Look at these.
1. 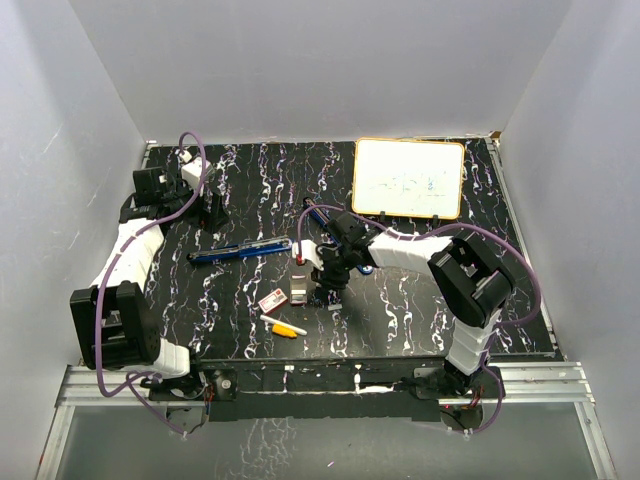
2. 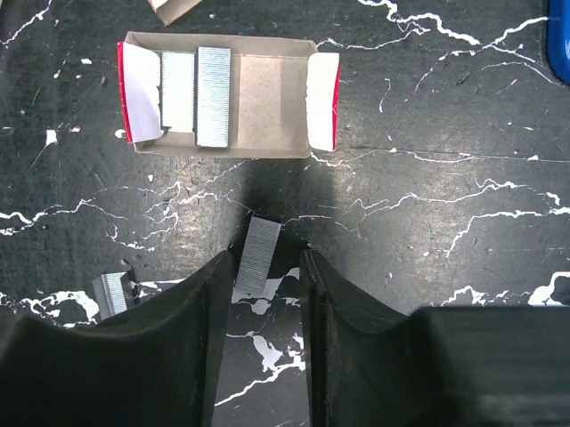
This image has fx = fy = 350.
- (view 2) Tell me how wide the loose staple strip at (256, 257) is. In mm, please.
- Probably around 13 mm.
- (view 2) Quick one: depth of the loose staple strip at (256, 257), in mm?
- 153 mm, roughly.
